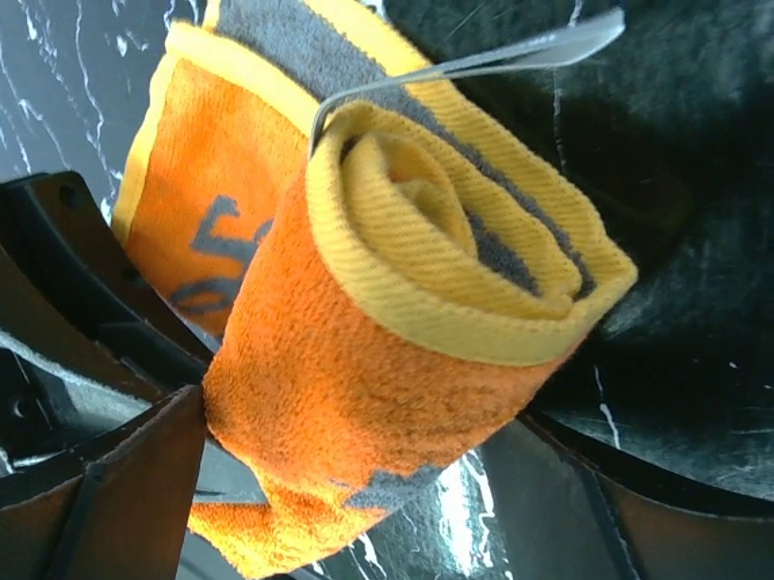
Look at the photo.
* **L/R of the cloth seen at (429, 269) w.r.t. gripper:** right
